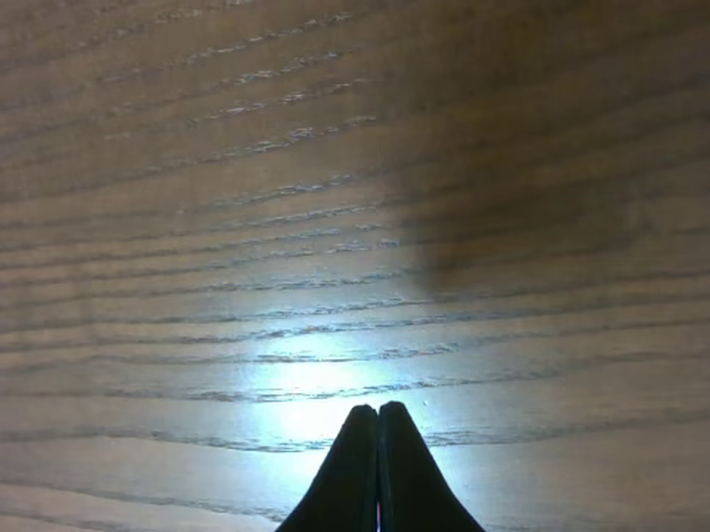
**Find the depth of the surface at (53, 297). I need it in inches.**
Maybe 5.5 inches.

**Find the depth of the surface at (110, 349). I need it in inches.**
Maybe 5.6 inches.

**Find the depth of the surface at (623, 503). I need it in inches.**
Maybe 4.7 inches.

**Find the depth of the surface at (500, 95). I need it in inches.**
Maybe 3.9 inches.

